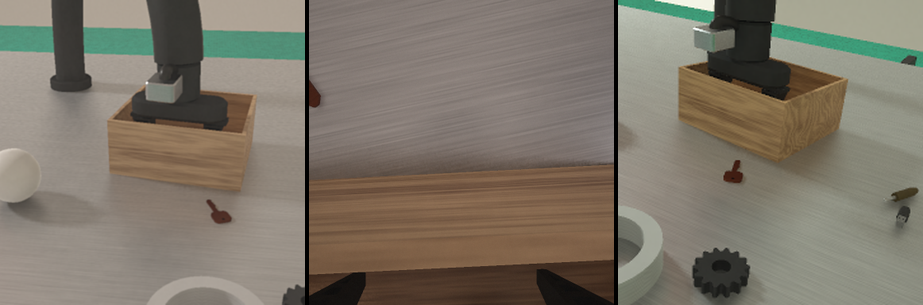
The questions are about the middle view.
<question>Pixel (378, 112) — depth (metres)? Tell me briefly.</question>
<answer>Looking through the camera, pixel (378, 112) is about 0.122 m away.</answer>
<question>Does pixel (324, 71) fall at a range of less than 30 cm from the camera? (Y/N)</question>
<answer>Y</answer>
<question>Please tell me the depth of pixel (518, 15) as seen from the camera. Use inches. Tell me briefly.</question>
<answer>From where the picture was taken, pixel (518, 15) is about 4.8 in away.</answer>
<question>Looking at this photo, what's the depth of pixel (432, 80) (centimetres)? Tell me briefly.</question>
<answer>Along the camera's viewing axis, pixel (432, 80) is 12.2 cm out.</answer>
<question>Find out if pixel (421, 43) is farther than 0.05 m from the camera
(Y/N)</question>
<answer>Y</answer>
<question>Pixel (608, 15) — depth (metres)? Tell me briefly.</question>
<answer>Pixel (608, 15) appears at a camera distance of 0.122 m.</answer>
